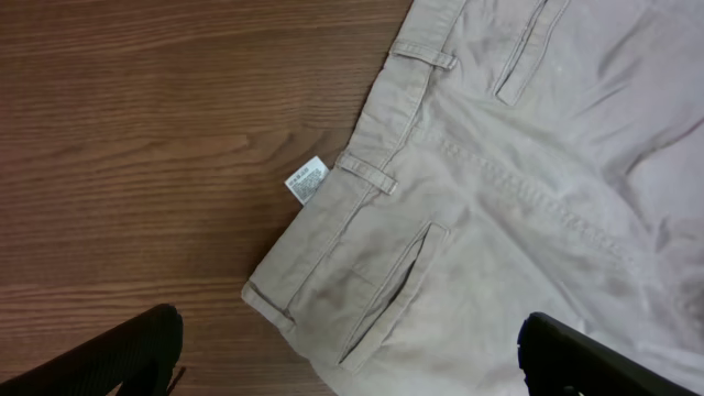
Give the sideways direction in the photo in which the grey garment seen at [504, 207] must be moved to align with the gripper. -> left
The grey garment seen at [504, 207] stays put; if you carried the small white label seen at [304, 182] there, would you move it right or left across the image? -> right
